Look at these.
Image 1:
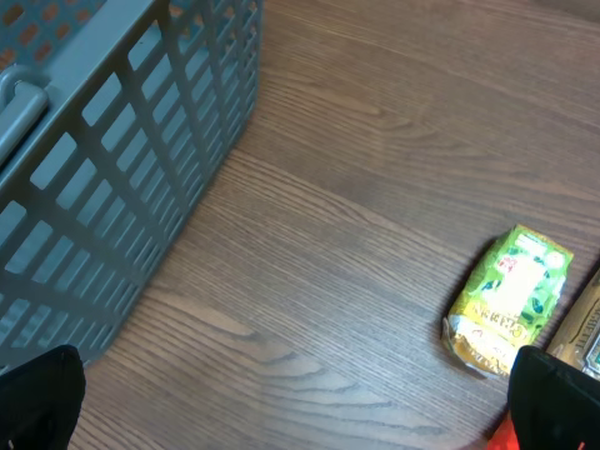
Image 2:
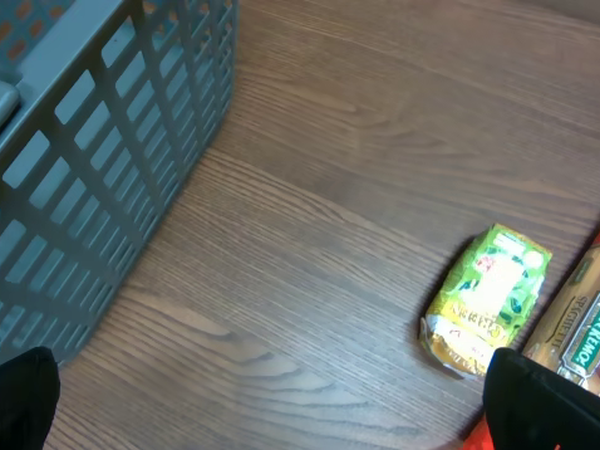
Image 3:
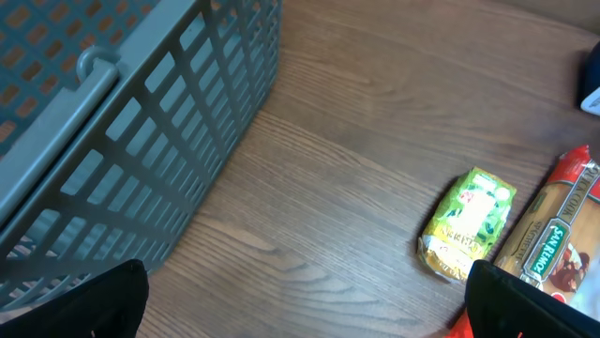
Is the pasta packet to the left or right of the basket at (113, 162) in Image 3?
right
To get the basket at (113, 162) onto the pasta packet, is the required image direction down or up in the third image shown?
down
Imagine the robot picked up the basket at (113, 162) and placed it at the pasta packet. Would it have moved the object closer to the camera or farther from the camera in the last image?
farther
